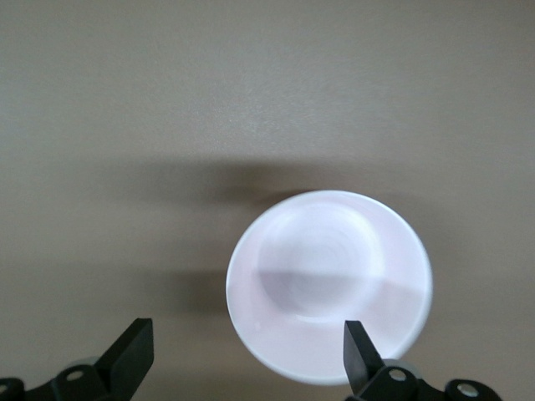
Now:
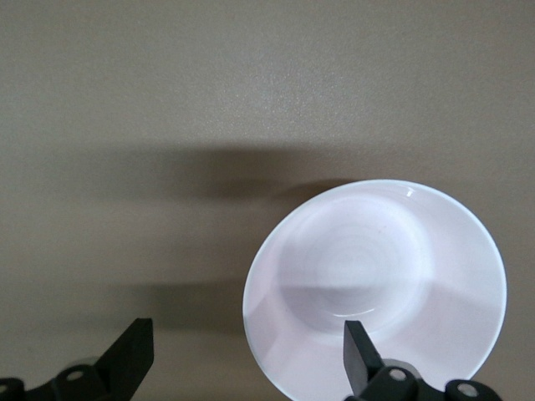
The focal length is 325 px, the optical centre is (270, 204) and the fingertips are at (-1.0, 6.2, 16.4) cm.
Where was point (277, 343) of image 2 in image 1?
[256, 322]
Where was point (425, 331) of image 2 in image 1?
[374, 312]
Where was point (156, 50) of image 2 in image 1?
[168, 83]
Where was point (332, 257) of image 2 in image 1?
[303, 253]
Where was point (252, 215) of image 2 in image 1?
[239, 216]
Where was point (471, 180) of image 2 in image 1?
[414, 194]
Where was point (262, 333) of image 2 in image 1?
[244, 314]
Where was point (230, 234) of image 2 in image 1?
[220, 230]
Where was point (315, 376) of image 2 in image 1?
[284, 348]
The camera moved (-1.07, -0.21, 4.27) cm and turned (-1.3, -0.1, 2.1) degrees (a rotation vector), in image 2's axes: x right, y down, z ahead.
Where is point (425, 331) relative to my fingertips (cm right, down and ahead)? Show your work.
In image 1: (374, 312)
Lens distortion: small
Without the rotation = (374, 312) rotated by (1.3, 0.1, -2.1) degrees = (378, 300)
Shift in x = 378 - 425 = -47 px
Pixels from centre = 378 - 270 = 108 px
Depth = (focal length * move right - pixels from centre * move ahead) / shift = (325 * (-1.07) - 108 * 4.27) / (-47) = (-347.75 - 461.16) / (-47) = -808.91 / (-47) = 17.2 cm
Right of the camera = (x - centre x) * depth / focal length = (425 - 270) * 17.2 / 325 = 8.2 cm
Down from the camera = (y - centre y) * depth / focal length = (331 - 204) * 17.2 / 325 = 6.7 cm
Offset = (right, down, depth) - fingertips = (8.2, 6.7, 17.2) - (-1.0, 6.2, 16.4) = (9.2, 0.5, 0.8) cm
Between the fingers? no
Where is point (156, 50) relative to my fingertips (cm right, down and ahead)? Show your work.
In image 1: (168, 83)
Lens distortion: small
Without the rotation = (168, 83) rotated by (1.3, 0.1, -2.1) degrees = (163, 78)
Shift in y = 78 - 50 = 28 px
Pixels from centre = 78 - 204 = -126 px
Depth = (focal length * move down - pixels from centre * move ahead) / shift = (325 * (-0.21) - (-126) * 4.27) / 28 = (-68.25 - (-538.02)) / 28 = 469.77 / 28 = 16.8 cm
Right of the camera = (x - centre x) * depth / focal length = (156 - 270) * 16.8 / 325 = -5.9 cm
Down from the camera = (y - centre y) * depth / focal length = (50 - 204) * 16.8 / 325 = -8.0 cm
Offset = (right, down, depth) - fingertips = (-5.9, -8.0, 16.8) - (-1.0, 6.2, 16.4) = (-4.9, -14.2, 0.4) cm
Between the fingers? no
